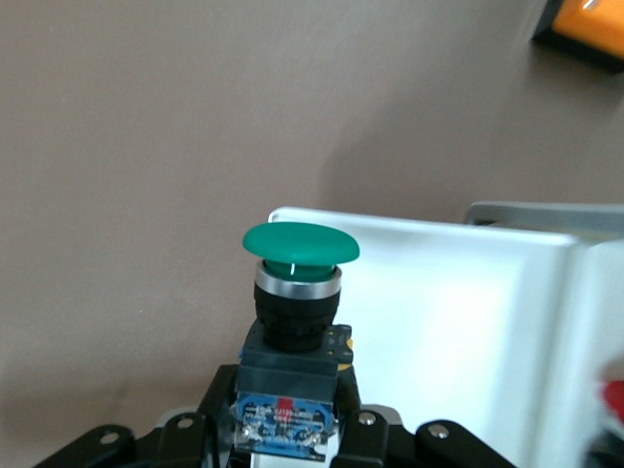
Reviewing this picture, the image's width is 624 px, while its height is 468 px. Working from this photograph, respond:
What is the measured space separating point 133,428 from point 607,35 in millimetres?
488

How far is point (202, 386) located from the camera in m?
0.36

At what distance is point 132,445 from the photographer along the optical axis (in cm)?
10.9

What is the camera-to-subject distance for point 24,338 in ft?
1.18

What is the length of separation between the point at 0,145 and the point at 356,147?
11.71 inches

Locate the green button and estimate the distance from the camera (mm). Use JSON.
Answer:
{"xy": [299, 243], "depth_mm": 133}

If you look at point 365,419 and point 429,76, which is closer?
point 365,419

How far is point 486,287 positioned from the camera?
10.47 inches

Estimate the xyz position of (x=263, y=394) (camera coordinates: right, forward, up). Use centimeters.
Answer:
(-1.6, 13.5, -5.4)

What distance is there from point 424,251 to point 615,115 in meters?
0.22

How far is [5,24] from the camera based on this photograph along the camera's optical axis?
326 mm

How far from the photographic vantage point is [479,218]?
32.7cm

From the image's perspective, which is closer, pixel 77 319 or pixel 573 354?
pixel 573 354

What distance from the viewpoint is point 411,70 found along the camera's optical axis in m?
0.33

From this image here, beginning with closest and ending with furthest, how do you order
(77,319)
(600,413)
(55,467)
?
(55,467) < (600,413) < (77,319)

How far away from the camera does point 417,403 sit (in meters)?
0.28

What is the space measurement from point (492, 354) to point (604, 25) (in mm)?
229

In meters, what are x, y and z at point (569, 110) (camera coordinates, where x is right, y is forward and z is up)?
(0.211, 0.329, 0.100)
